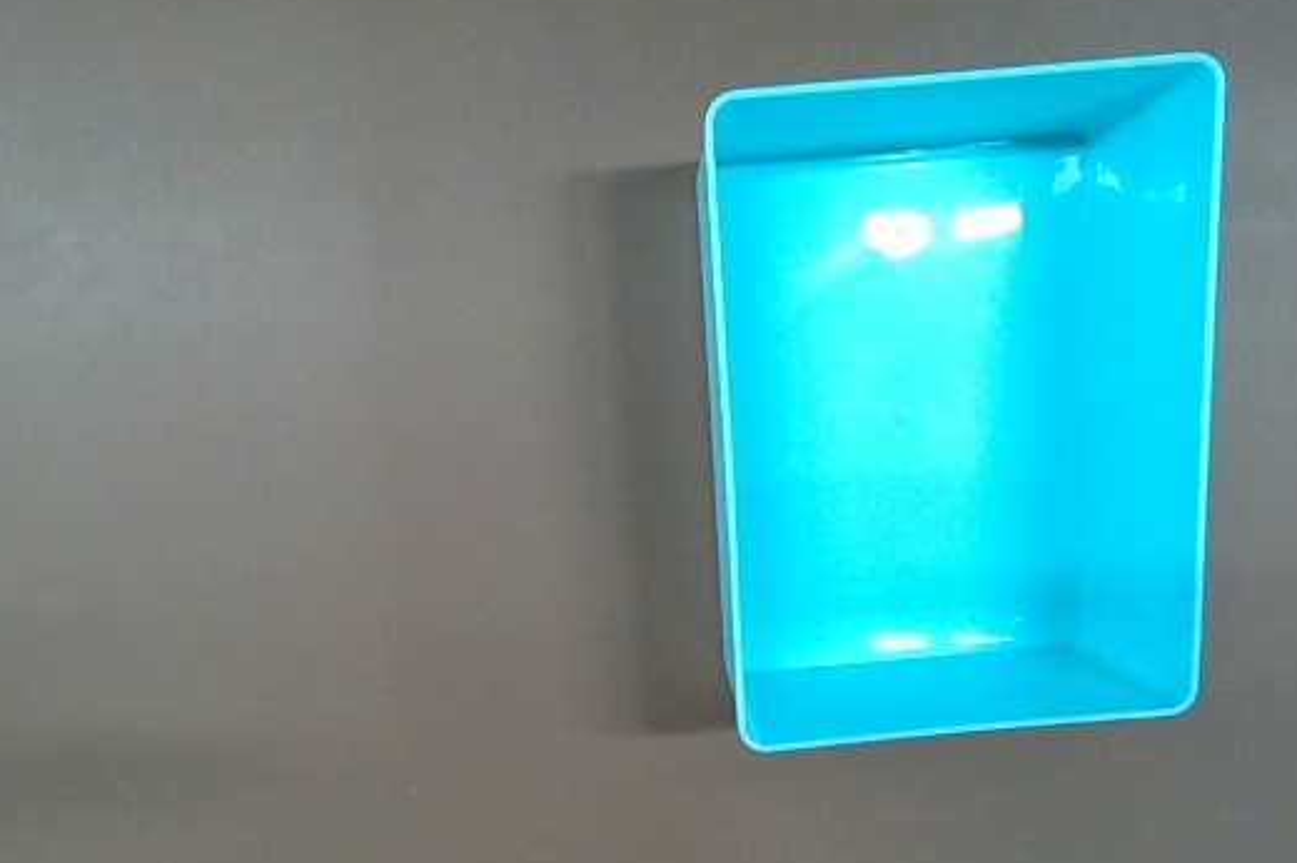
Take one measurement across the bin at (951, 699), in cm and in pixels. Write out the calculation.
Real size ~ 32.2 cm
Opposite edges: (958, 74), (993, 729)
Size in the image = sqrt((993 - 958)**2 + (729 - 74)**2) = 656 px
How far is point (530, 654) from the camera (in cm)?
59.1
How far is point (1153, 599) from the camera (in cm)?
51.8
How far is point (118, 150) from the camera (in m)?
0.531
